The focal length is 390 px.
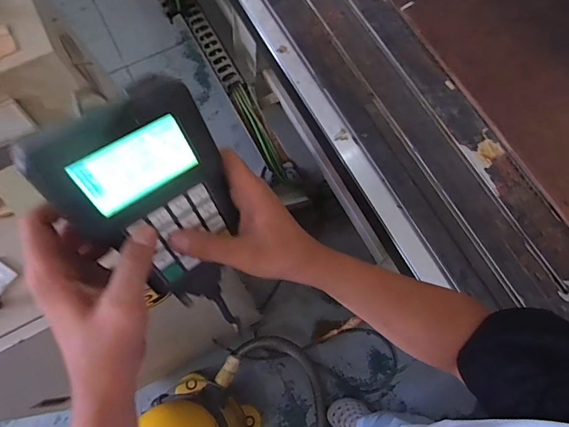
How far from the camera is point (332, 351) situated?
146.6 cm

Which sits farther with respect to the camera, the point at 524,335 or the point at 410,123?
the point at 410,123

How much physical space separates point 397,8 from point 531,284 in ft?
2.588

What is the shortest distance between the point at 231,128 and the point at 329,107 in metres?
0.915

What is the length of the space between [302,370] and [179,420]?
477 millimetres

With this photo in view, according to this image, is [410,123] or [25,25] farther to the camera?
[410,123]

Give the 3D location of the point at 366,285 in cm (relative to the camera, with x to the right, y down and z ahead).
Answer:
(8.1, 7.1, 37.7)

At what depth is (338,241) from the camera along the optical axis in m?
1.656

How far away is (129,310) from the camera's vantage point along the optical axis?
27.7 centimetres

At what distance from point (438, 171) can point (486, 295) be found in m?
0.293

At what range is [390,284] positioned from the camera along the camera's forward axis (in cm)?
37.5

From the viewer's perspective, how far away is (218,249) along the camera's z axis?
0.308m

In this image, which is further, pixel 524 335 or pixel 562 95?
pixel 562 95

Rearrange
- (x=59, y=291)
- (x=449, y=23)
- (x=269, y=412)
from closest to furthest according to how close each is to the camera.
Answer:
(x=59, y=291), (x=449, y=23), (x=269, y=412)

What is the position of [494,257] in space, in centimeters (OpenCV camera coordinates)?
(45.1, 9.4, 78.8)

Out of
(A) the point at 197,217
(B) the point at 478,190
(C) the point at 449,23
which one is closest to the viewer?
(A) the point at 197,217

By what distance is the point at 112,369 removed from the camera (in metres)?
0.281

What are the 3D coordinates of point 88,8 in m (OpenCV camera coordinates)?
(-0.972, -1.034, 2.200)

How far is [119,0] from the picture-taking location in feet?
7.252

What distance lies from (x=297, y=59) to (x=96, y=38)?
1527 mm

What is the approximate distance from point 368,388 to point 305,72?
110.8 centimetres

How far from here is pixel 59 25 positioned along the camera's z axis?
73.4 centimetres

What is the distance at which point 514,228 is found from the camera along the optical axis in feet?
2.633
